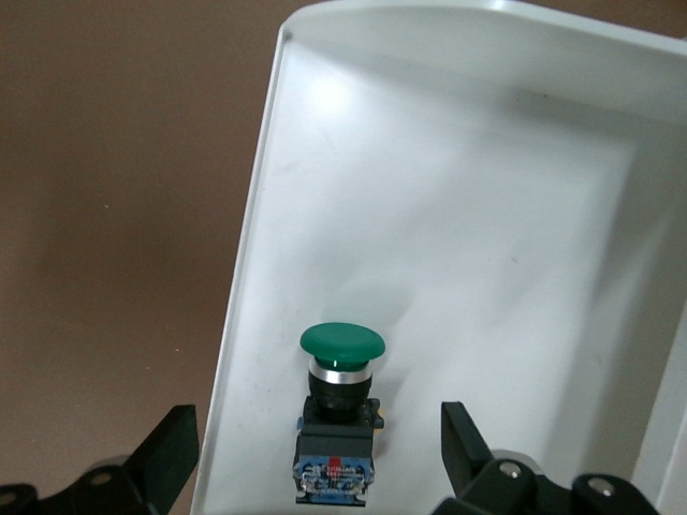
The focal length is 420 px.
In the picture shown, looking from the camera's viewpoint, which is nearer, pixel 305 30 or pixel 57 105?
pixel 305 30

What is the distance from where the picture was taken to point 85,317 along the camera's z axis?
283mm

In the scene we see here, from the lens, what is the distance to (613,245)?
205 millimetres

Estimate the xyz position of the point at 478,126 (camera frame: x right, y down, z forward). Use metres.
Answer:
(0.063, -0.064, 0.198)

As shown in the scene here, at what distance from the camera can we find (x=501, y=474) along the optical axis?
0.102 m

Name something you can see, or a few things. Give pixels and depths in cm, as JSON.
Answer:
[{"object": "button", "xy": [338, 413], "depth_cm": 18.3}]

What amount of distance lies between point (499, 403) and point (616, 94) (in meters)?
0.158

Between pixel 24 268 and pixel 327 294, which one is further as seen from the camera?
pixel 24 268

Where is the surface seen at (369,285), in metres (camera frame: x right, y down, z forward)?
(0.012, 0.013, 0.205)

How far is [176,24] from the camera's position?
0.262 meters

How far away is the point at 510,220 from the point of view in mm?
203

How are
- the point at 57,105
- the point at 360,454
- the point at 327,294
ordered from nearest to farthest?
the point at 360,454
the point at 327,294
the point at 57,105

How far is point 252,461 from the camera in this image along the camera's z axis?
213 millimetres

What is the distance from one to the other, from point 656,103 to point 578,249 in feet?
0.237

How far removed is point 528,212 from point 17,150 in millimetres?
312

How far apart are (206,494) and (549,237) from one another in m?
0.218

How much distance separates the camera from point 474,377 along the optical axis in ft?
0.696

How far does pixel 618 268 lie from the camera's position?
0.678ft
